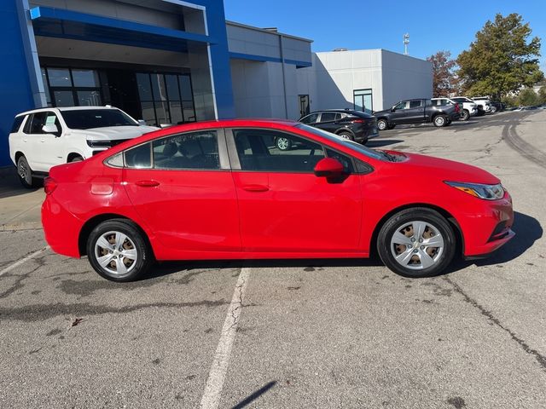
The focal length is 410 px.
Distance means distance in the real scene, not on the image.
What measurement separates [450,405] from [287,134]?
107 inches

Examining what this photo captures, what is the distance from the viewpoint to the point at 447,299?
357 centimetres

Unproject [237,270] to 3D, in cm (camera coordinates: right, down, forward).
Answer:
(-40, 74, 455)

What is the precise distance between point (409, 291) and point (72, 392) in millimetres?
2834

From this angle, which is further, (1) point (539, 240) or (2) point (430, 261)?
(1) point (539, 240)

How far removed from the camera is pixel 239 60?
24.0m

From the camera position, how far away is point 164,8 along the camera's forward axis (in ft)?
55.2

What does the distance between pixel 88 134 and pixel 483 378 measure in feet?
26.4

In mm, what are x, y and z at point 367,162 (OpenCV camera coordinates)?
(921, -413, 3965)

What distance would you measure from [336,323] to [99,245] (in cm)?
264

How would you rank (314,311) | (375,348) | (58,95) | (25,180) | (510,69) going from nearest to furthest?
(375,348) → (314,311) → (25,180) → (58,95) → (510,69)

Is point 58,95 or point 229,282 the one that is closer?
point 229,282

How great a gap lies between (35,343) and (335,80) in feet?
119

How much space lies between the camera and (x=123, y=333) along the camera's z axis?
11.1ft

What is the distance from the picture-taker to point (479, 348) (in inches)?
113

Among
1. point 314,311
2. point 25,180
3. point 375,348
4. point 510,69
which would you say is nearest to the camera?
point 375,348

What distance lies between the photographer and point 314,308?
358 centimetres

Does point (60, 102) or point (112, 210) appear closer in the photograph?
point (112, 210)

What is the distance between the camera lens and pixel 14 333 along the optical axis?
11.5 ft

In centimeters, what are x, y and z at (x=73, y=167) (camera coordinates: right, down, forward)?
(-219, -41, 447)

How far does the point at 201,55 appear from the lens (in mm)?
18500

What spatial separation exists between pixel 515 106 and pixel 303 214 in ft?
235

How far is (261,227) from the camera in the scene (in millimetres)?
4020
